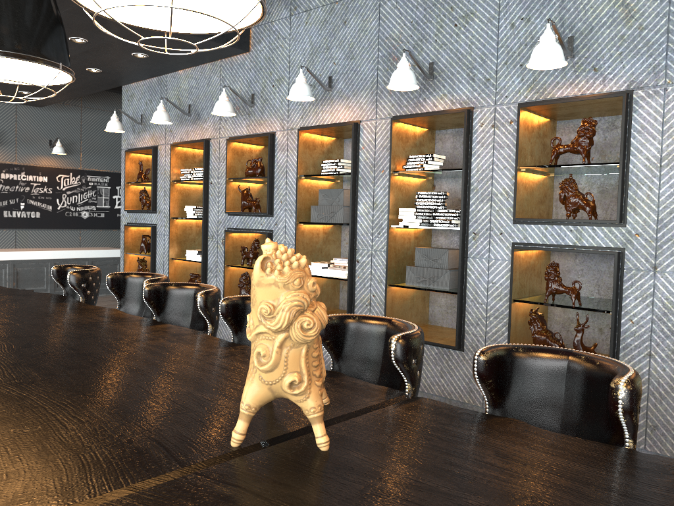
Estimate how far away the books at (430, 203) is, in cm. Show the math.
Endpoints: (414, 203), (446, 203)
True size: about 26.0 cm
Size in pixels = 446 - 414 = 32 px
Focal length: about 580 px
Distance = focal length * true size / size in pixels = 580 * 26.0 / 32 = 471.2 cm
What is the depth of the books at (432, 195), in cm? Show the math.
Endpoints: (416, 195), (448, 195)
True size: about 26.4 cm
Size in pixels = 448 - 416 = 32 px
Distance = focal length * true size / size in pixels = 580 * 26.4 / 32 = 478.5 cm
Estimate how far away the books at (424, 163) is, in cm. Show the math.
Endpoints: (406, 163), (443, 163)
True size: about 30.9 cm
Size in pixels = 443 - 406 = 37 px
Distance = focal length * true size / size in pixels = 580 * 30.9 / 37 = 484.4 cm
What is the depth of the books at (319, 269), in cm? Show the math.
Endpoints: (311, 271), (327, 268)
True size: about 16.1 cm
Size in pixels = sqrt((327 - 311)^2 + (271 - 268)^2) = 16 px
Distance = focal length * true size / size in pixels = 580 * 16.1 / 16 = 583.6 cm
